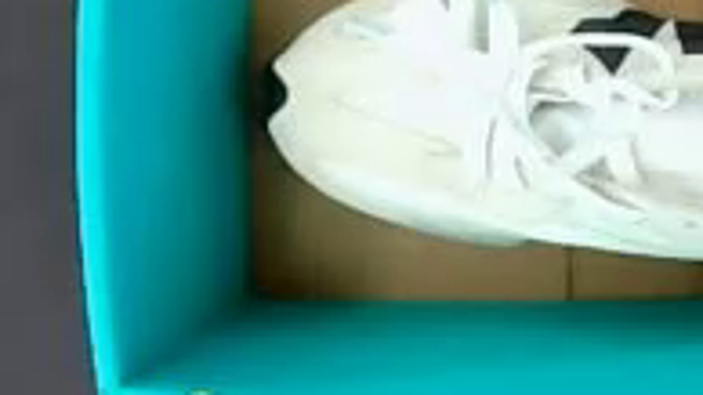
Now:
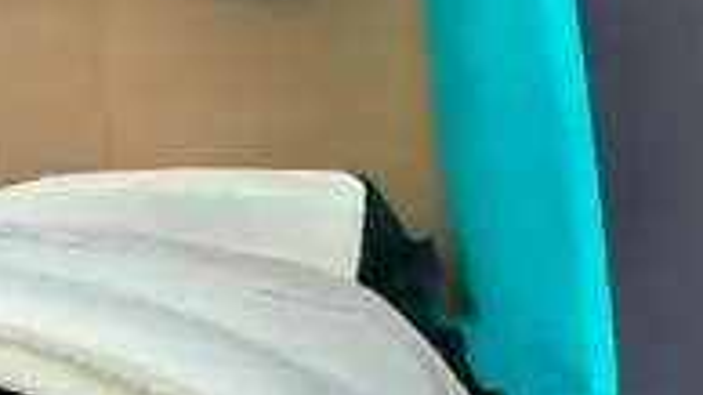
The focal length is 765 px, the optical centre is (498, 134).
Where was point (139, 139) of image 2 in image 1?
out of view
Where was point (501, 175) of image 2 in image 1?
out of view
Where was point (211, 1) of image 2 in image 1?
out of view
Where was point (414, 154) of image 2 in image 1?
out of view
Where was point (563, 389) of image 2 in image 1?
out of view
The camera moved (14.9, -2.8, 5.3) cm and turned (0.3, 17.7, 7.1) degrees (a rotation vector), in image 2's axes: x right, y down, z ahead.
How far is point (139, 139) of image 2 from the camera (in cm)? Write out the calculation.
Match in image 1: out of view, so can't triangulate
Estimated depth ≈ 29.8 cm
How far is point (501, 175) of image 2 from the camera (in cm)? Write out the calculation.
Match in image 1: out of view, so can't triangulate
Estimated depth ≈ 26.7 cm
